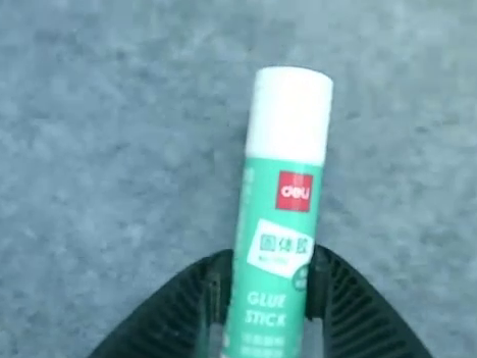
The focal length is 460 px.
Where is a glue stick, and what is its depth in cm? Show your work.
Position in the image: (292, 99)
Opposite edges: (235, 239), (313, 248)
Span in pixels = √((313 - 235)² + (248 - 239)²) = 79 px
Actual span ≈ 2.0 cm
Depth = focal length · actual span / span in pixels = 460 · 2.0 / 79 = 11.6 cm
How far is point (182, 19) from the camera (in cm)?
14.1
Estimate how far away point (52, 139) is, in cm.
14.7
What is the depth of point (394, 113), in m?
0.14
